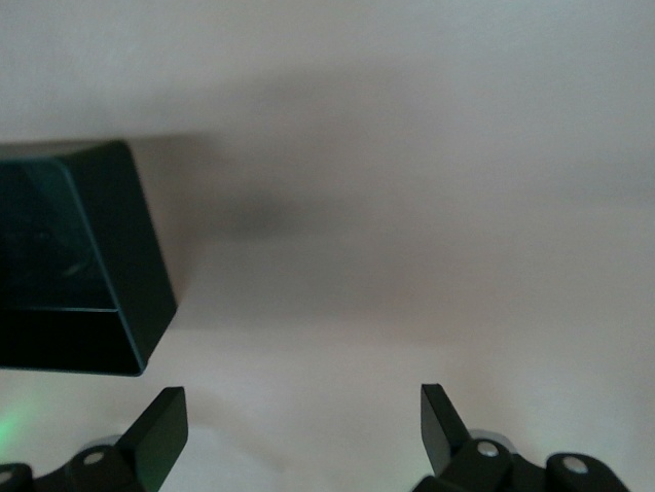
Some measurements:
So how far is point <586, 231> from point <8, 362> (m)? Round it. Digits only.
0.64
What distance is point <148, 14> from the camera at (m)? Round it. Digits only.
0.35
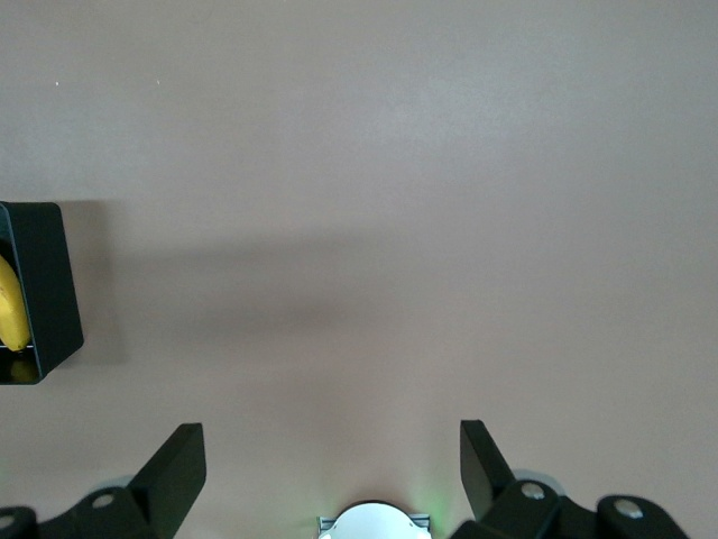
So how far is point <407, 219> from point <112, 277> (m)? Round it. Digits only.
0.44
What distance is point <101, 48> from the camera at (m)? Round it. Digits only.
0.57
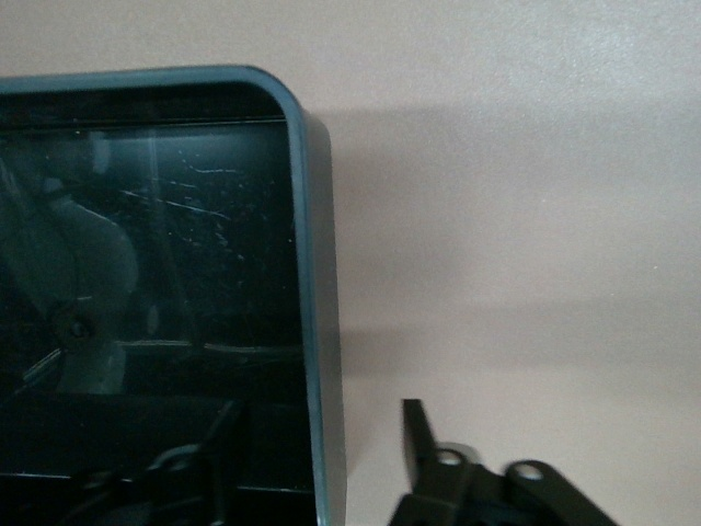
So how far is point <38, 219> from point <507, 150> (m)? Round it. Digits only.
0.23
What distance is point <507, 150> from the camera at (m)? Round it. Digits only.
0.19
